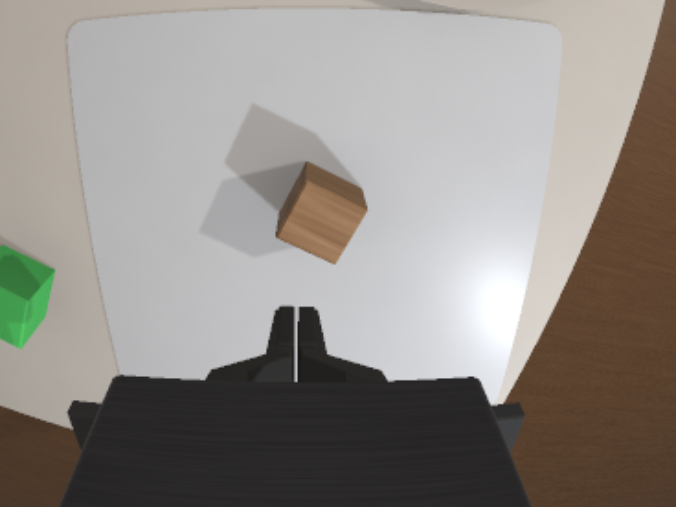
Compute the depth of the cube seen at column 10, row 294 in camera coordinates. 27.1 cm
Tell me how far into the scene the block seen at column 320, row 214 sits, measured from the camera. 26.4 cm
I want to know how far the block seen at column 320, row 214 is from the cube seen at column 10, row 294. 19.8 cm
